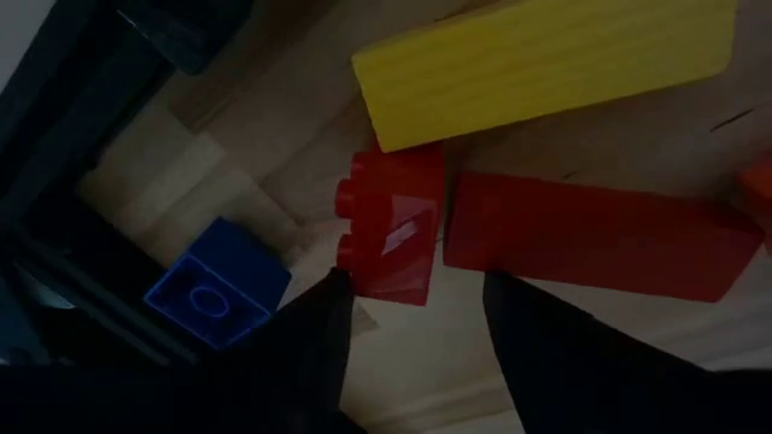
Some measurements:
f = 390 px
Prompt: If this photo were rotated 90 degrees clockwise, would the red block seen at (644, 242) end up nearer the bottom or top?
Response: Bottom.

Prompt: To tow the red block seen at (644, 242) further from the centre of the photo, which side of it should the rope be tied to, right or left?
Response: Right.

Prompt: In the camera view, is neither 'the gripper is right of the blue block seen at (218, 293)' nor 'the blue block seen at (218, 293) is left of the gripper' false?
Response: Yes.

